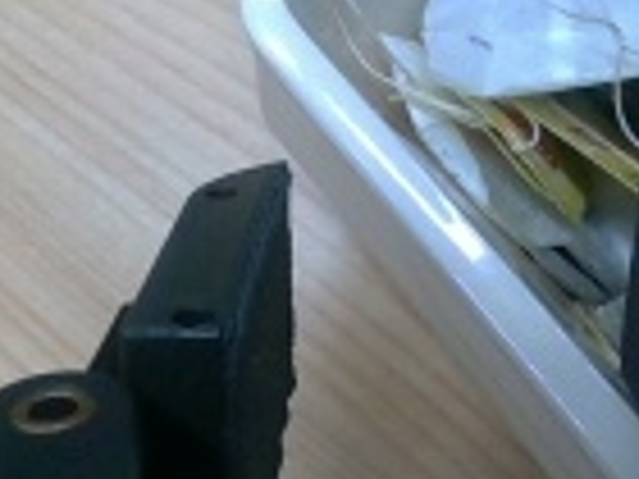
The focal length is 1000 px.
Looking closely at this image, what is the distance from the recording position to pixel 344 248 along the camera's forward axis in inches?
7.10

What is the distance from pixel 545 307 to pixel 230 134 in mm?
108

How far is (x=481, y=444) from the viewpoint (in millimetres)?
160

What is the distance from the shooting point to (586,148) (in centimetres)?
14.0

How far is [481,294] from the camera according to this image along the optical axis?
0.384 ft

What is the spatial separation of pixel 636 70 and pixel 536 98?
1.5cm

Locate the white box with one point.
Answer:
(426, 139)

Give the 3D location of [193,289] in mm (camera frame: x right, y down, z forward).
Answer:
(-10, 4, 79)

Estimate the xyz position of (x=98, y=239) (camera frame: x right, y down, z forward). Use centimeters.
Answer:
(-4.0, 0.0, 18.2)

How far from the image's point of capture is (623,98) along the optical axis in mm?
136

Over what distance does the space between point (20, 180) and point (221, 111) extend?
40 millimetres

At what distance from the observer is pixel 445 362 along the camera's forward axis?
0.168 m

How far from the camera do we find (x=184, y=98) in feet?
0.657

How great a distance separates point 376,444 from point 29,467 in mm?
102

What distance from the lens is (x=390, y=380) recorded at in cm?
16.7
